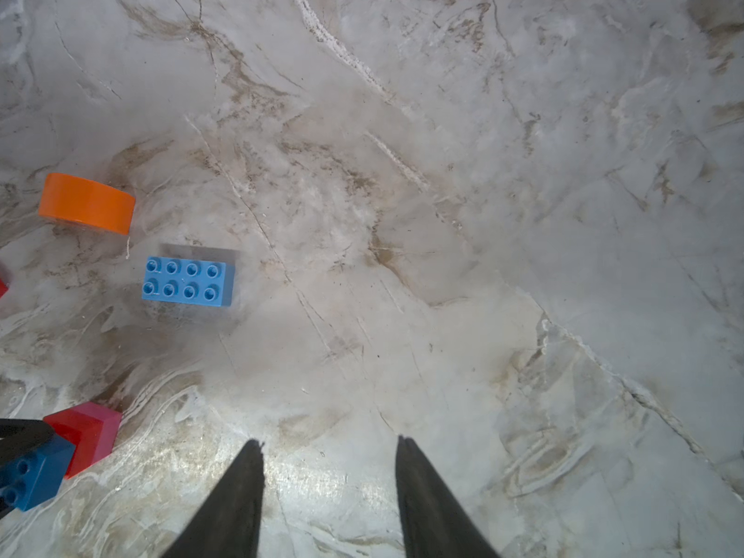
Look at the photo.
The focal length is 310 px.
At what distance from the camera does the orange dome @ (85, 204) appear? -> 23.9 cm
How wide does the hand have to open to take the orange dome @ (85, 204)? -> 3.2 cm
